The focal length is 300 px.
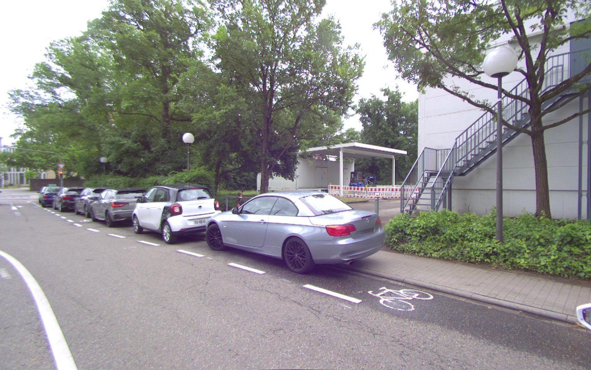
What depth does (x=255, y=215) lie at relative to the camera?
20.1ft

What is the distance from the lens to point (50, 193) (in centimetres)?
2159

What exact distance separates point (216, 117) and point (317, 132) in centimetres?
735

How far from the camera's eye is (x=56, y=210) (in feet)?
58.0

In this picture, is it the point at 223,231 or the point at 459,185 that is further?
the point at 459,185

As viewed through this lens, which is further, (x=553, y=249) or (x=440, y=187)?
(x=440, y=187)

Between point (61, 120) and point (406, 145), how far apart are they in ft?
122

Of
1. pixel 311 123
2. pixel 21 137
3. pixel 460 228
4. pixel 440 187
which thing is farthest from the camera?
pixel 21 137

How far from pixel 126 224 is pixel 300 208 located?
905 cm

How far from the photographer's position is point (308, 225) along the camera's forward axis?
519cm

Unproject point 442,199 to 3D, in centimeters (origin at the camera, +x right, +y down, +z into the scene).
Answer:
(598, 47, 1253)

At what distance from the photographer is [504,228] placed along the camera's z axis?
6569 mm

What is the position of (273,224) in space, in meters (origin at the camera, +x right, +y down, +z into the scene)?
(-0.47, 0.67, 5.74)

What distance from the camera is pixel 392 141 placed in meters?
40.2

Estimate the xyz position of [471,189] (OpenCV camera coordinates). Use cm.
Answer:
(687, 8, 1200)

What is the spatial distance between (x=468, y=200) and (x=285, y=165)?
10.8 metres

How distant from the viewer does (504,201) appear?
1123 centimetres

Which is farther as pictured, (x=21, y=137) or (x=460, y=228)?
(x=21, y=137)

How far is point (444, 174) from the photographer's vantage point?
10.8 m

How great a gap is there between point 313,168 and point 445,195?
21.9 metres

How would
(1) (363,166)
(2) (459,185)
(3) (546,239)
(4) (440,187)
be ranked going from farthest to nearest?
(1) (363,166), (2) (459,185), (4) (440,187), (3) (546,239)

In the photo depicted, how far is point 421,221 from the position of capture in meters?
6.96

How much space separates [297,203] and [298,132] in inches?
453
